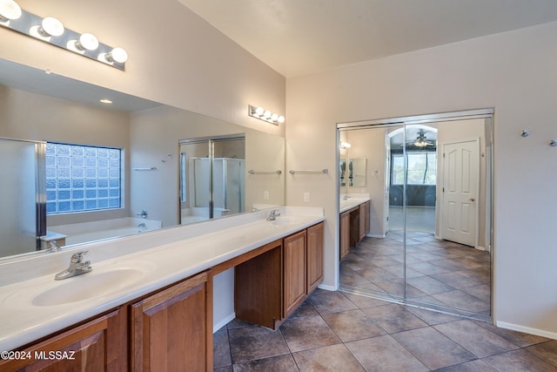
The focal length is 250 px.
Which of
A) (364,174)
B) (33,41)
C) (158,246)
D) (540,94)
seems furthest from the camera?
(364,174)

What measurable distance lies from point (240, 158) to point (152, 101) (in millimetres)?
1028

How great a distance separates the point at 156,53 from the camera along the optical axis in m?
1.70

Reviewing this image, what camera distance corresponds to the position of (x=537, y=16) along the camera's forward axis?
6.63 ft

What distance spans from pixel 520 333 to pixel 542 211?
1.07 m

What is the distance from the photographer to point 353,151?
3143mm

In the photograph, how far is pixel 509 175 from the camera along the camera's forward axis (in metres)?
2.22

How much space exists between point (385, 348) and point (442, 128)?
7.20ft

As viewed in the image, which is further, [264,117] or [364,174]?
[364,174]

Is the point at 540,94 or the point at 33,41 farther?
the point at 540,94

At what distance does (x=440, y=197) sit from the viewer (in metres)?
2.85

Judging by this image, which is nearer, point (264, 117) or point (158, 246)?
point (158, 246)

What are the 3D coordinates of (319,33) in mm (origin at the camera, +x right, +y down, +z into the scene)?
(368, -1357, 2252)

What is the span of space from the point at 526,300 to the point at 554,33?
2252mm

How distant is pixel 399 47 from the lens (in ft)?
8.19

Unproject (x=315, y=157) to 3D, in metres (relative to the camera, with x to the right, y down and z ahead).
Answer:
(0.45, -0.35, 3.09)

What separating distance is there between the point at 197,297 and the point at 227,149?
4.63ft

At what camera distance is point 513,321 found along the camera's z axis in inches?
88.0

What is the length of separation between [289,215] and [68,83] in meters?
2.40

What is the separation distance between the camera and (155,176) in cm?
184

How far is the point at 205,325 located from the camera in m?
1.41

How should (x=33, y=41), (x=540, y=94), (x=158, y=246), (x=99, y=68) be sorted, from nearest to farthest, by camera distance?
(x=33, y=41) < (x=99, y=68) < (x=158, y=246) < (x=540, y=94)

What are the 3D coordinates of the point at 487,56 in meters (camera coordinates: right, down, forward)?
(1.90, -1.18, 2.29)
